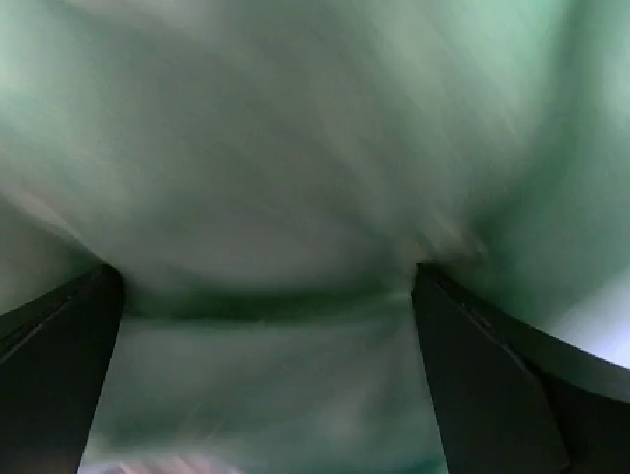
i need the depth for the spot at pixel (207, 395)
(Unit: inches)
about 6.1 in
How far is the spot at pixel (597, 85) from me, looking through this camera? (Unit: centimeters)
about 11.9 cm
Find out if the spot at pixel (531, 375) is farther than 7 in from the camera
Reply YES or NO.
NO
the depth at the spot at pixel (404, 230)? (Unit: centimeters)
about 13.8 cm
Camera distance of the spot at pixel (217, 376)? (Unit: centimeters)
about 15.4 cm
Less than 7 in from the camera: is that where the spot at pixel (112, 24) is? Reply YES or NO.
YES
